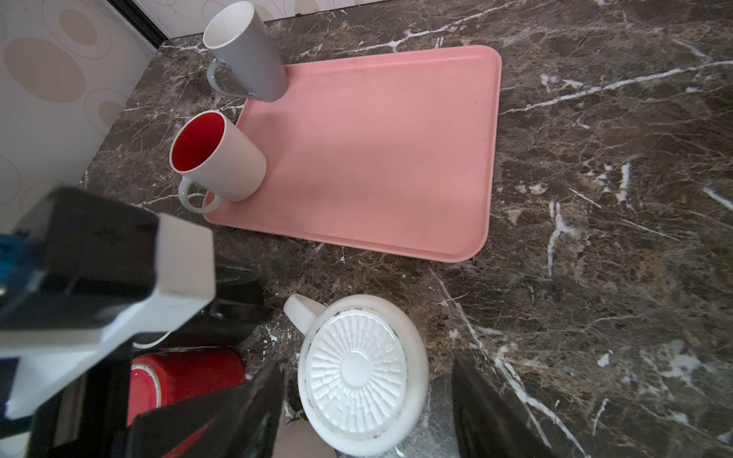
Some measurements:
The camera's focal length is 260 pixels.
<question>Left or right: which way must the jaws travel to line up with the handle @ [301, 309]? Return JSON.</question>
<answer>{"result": "left"}</answer>
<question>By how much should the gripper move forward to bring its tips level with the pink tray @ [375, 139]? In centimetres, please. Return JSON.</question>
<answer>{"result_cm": 28.5}</answer>
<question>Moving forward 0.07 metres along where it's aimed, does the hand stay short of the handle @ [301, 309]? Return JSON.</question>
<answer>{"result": true}</answer>
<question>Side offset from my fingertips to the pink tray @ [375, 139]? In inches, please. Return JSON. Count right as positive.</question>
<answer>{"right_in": 0.6}</answer>
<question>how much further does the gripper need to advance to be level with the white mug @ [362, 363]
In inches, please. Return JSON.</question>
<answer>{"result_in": 2.1}</answer>
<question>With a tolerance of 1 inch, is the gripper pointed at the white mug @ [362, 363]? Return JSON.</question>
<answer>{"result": false}</answer>
